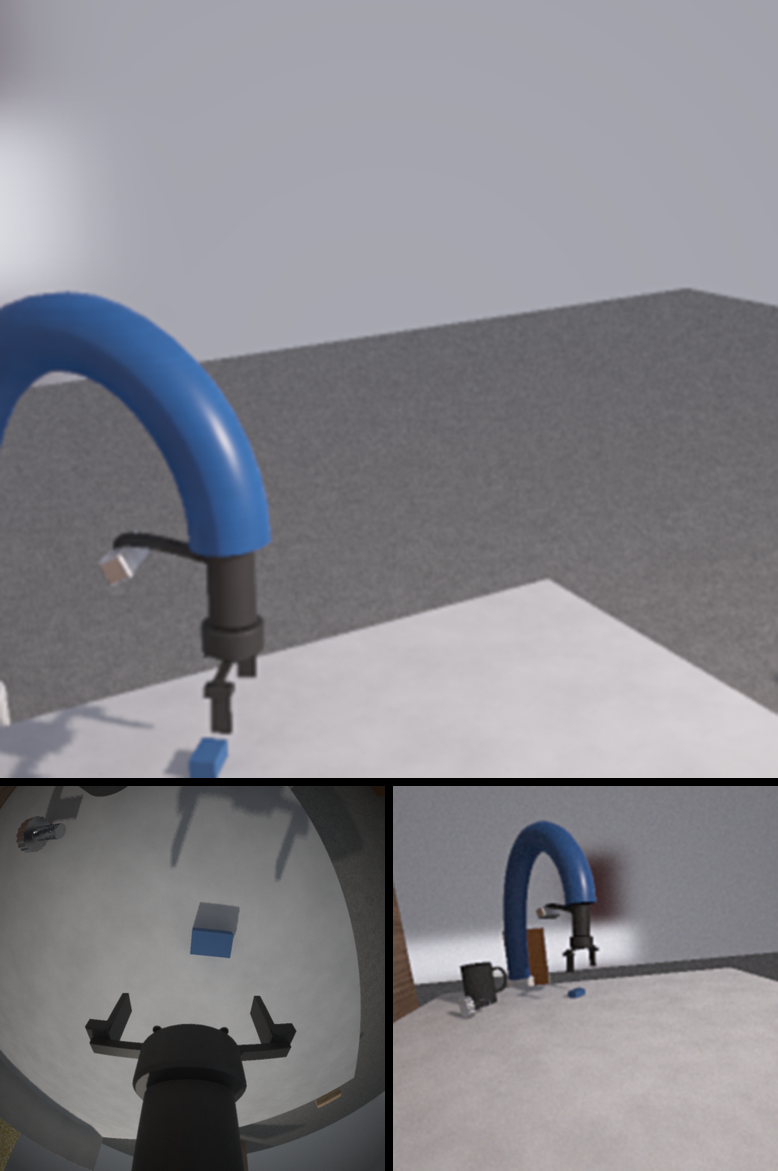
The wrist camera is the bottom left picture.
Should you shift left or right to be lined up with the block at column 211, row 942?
right
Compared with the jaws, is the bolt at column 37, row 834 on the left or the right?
left
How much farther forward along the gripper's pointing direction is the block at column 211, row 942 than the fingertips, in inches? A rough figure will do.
2
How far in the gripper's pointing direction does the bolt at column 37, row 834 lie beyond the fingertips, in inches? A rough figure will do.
2
